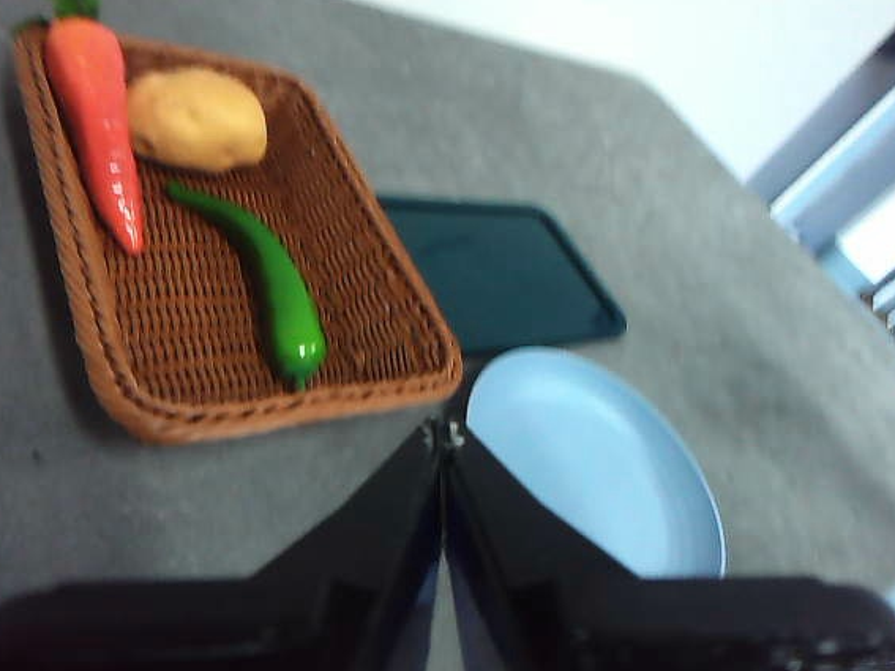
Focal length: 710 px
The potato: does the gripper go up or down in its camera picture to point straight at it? The answer is up.
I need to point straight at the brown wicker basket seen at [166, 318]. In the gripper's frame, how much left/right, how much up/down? Shift 0.150 m left and 0.076 m down.
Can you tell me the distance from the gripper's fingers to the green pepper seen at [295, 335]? I estimate 0.266 m.
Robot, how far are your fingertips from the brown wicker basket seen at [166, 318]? Around 0.300 m to the brown wicker basket.
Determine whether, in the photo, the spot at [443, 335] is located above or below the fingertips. In the photo, the spot at [443, 335] is above the fingertips.
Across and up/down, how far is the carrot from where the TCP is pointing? Move 0.199 m left and 0.052 m up.
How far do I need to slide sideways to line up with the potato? My estimate is 0.149 m left.
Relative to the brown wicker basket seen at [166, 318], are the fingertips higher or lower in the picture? In the picture, the fingertips appear lower than the brown wicker basket seen at [166, 318].
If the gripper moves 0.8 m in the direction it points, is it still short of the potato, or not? no
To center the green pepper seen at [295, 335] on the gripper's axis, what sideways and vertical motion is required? Shift 0.079 m left and 0.084 m down.
